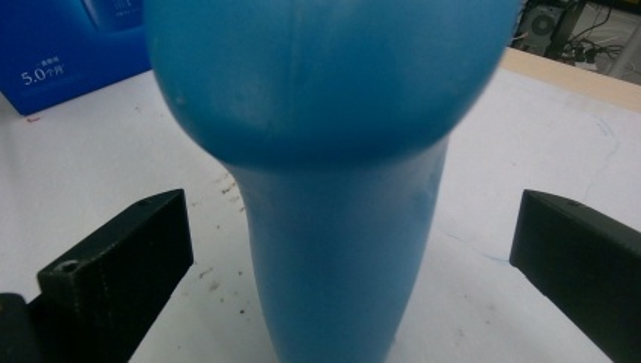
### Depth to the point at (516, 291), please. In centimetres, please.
16.6

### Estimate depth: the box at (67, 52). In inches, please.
11.6

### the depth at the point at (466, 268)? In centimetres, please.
17.6

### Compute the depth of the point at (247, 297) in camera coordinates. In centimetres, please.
17.1

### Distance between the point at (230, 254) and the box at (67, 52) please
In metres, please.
0.261

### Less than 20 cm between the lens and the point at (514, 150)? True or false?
false

